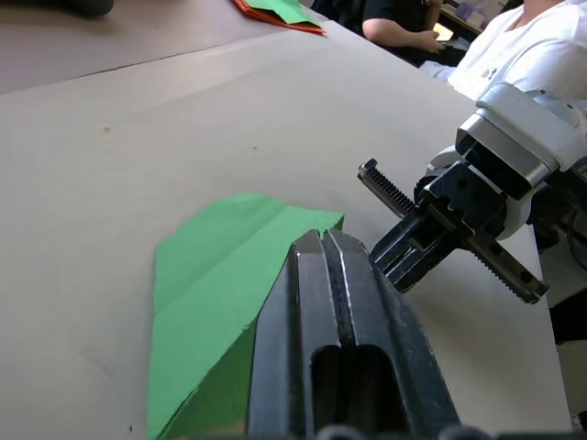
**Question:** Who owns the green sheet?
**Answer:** I can't tell from the photo who owns it.

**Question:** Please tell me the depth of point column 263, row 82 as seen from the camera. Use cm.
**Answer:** 38.4 centimeters.

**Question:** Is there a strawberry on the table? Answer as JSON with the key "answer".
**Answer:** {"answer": "no"}

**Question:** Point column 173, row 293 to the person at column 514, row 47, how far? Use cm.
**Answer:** 100.9 centimeters.

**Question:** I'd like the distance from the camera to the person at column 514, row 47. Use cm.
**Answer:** 85.5 centimeters.

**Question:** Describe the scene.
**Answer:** A dark gripper reaches over a pale tabletop towards a folded green sheet that looks like paper. Another robot gripper with toothed black bars is on the right. People are partly visible in the background, and more coloured sheets lie at the table's far edge.

